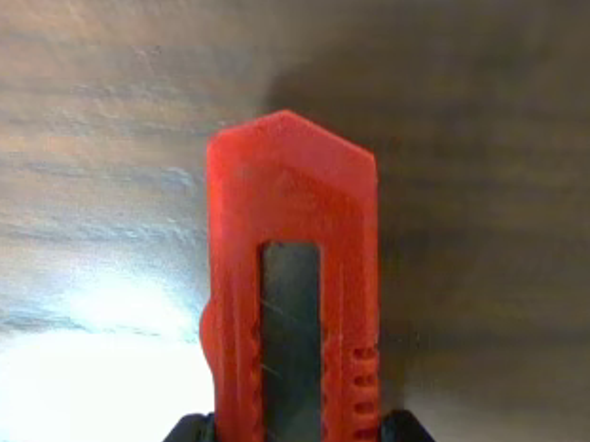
**Depth estimate for the spot at (x=90, y=52), please.
[A] 22.1 cm
[B] 4.9 cm
[C] 10.4 cm
[D] 2.3 cm**
[C] 10.4 cm

**Which of the spot at (x=234, y=336) and the spot at (x=0, y=302) is at the greater distance from the camera?
[A] the spot at (x=234, y=336)
[B] the spot at (x=0, y=302)**
[B] the spot at (x=0, y=302)

**dist the spot at (x=537, y=289) to the spot at (x=456, y=241)?
[A] 4.6 cm
[B] 2.8 cm
[C] 1.6 cm
[D] 7.8 cm**
[C] 1.6 cm

**Please compute the straight-line distance between the spot at (x=57, y=165) and the spot at (x=0, y=302).
[A] 5.4 cm
[B] 10.7 cm
[C] 2.7 cm
[D] 21.3 cm**
[C] 2.7 cm

**How far does the camera sit from the spot at (x=461, y=300)?
[A] 10.6 cm
[B] 5.6 cm**
[A] 10.6 cm

